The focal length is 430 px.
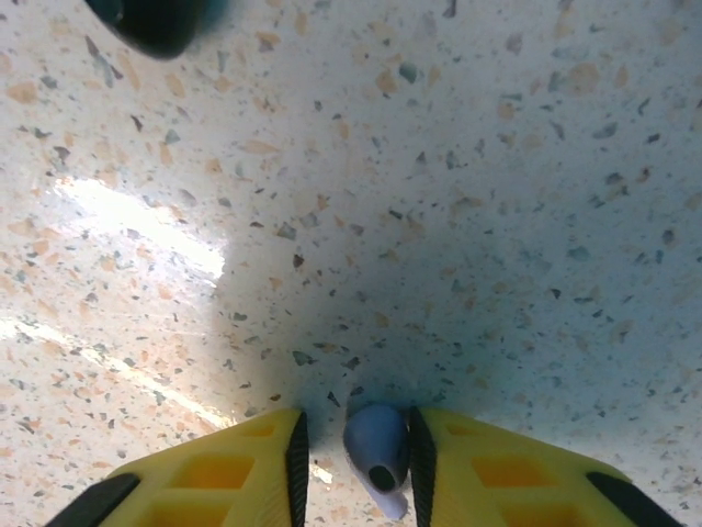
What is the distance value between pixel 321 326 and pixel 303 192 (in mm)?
26

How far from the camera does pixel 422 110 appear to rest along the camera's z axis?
6.5 centimetres

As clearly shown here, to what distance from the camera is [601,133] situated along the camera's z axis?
0.217 ft

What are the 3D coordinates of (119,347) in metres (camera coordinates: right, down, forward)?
(-0.046, 0.016, 0.085)

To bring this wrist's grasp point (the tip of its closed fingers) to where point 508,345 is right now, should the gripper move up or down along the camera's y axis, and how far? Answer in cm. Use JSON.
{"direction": "up", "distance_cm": 2.0}

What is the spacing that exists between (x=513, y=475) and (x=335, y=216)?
0.05 m

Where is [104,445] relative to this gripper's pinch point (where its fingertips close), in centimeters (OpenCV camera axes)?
(-5.7, 0.5, 0.3)

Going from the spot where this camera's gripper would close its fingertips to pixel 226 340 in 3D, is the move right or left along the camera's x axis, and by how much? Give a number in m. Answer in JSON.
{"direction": "left", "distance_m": 0.026}

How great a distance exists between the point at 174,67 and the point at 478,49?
0.04 m

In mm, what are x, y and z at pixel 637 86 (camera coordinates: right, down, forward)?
(43, -27, 63)

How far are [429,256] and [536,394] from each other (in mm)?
39

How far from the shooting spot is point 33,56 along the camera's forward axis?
0.207 feet

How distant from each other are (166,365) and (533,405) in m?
0.08

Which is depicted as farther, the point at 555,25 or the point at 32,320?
the point at 32,320

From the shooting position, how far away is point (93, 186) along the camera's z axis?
2.80 inches

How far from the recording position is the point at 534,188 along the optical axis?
0.07 m

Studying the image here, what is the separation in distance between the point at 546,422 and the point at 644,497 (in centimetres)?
3.6

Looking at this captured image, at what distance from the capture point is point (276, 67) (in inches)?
2.48

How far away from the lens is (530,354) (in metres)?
0.08

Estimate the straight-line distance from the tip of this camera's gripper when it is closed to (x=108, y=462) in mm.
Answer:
59

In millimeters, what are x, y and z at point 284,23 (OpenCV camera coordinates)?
(-10, -35, 61)

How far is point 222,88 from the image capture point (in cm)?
6.4

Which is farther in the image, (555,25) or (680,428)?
(680,428)

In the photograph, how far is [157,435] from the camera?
94 millimetres
